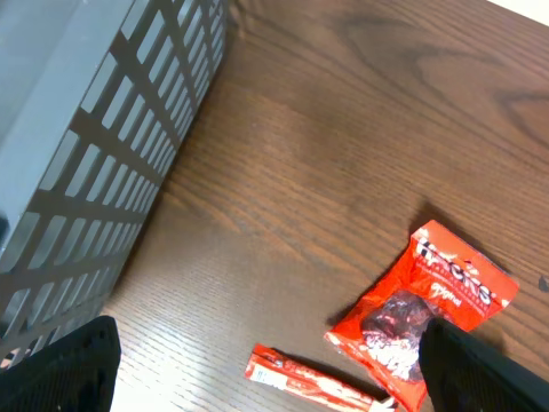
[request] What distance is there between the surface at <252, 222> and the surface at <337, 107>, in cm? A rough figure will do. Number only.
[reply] 15
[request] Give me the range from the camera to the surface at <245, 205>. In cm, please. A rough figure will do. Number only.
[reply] 38
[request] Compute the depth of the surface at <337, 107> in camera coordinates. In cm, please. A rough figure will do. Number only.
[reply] 40
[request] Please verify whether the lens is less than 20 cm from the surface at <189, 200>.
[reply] No.
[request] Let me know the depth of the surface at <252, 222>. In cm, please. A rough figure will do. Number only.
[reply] 38
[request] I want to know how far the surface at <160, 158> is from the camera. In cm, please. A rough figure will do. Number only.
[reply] 29
